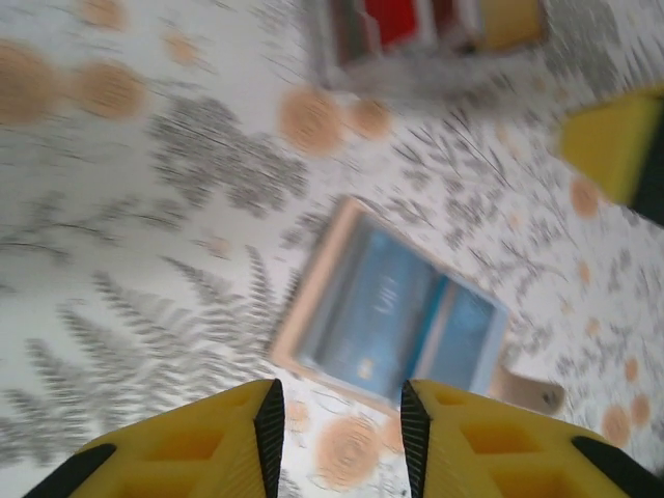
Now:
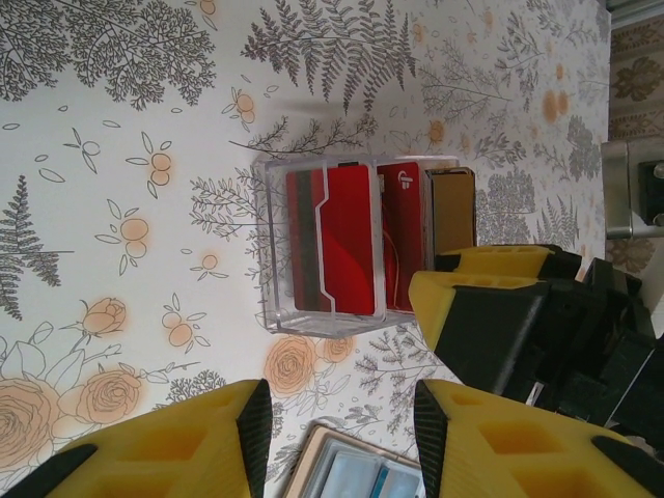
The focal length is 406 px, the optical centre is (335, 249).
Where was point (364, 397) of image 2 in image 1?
[409, 192]
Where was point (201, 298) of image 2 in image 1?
[203, 23]
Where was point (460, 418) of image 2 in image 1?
on the gripper
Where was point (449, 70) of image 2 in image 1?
out of view
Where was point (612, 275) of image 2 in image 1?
moved
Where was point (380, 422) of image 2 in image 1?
[434, 229]
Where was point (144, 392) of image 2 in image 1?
[144, 99]
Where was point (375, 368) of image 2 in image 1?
[419, 162]
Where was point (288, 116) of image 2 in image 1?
out of view
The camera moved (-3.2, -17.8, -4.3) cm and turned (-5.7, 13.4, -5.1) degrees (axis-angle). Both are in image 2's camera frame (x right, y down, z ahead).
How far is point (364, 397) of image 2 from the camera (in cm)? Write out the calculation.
In image 1: (409, 192)
Lens distortion: small
Without the rotation = (409, 192) rotated by (5.7, -13.4, 5.1) degrees = (320, 154)
Parallax in y = 154 - 397 = -243 px
Pixels from centre = 154 - 249 = -95 px
Depth = (focal length * move down - pixels from centre * move ahead) / parallax = (406 * (-17.8) - (-95) * (-4.3)) / (-243) = (-7226.8 - 408.5) / (-243) = -7635.3 / (-243) = 31.4 cm
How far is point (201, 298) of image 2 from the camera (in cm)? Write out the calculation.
In image 1: (203, 23)
Lens distortion: small
Without the rotation = (203, 23) rotated by (5.7, -13.4, 5.1) degrees = (101, -81)
Parallax in y = -81 - 298 = -379 px
Pixels from centre = -81 - 249 = -330 px
Depth = (focal length * move down - pixels from centre * move ahead) / parallax = (406 * (-17.8) - (-330) * (-4.3)) / (-379) = (-7226.8 - 1419) / (-379) = -8645.8 / (-379) = 22.8 cm
